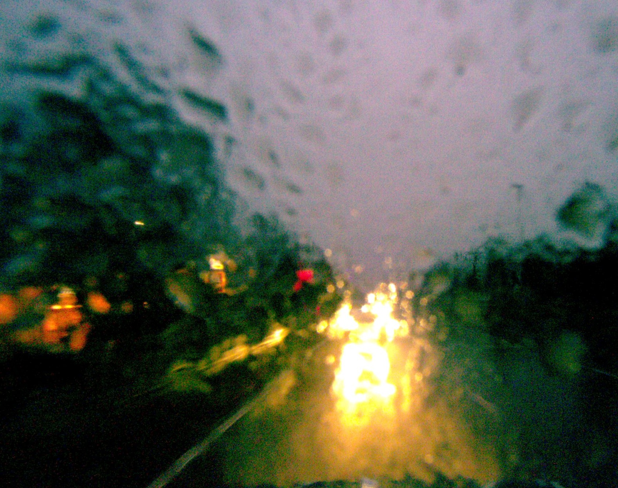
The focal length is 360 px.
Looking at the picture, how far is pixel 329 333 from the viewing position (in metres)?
17.5

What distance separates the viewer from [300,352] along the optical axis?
11.7 metres

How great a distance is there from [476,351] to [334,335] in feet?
26.4

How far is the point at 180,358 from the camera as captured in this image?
22926 mm

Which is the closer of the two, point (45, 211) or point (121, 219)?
point (121, 219)

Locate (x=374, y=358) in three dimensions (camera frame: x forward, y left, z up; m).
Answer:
(15.00, -2.93, -4.98)

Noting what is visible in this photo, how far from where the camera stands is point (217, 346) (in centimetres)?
2848

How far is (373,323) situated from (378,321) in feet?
1.16

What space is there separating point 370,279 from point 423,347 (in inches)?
205

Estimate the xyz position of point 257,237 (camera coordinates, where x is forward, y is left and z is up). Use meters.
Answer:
(21.53, 2.71, 0.26)

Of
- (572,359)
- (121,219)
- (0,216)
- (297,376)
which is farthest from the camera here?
(572,359)

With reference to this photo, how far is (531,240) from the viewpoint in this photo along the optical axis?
2522 inches

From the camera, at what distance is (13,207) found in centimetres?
849

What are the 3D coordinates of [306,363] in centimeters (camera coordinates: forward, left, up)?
(959, 2, -324)

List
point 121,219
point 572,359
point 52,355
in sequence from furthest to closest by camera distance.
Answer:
point 52,355, point 572,359, point 121,219

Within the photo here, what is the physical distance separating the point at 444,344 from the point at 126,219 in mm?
9507

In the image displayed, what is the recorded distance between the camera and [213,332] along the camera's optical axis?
3781 centimetres

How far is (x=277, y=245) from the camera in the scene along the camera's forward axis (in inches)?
842

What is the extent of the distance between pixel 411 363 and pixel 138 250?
618 centimetres

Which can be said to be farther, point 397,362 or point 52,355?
point 52,355

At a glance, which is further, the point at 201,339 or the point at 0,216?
the point at 201,339

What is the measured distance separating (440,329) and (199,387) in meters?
13.2

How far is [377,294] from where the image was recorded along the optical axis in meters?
15.5
